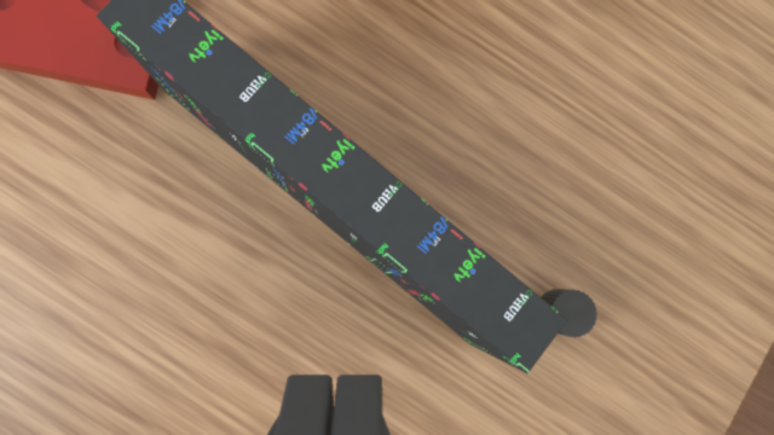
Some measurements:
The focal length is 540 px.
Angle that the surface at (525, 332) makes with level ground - 0 deg
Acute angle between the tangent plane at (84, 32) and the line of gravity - 90 deg
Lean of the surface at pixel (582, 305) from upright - 90 deg
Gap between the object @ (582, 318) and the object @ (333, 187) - 2.4 cm
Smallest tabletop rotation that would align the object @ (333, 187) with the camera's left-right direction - 39 deg
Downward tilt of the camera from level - 82 deg
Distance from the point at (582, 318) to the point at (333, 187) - 17.8 cm
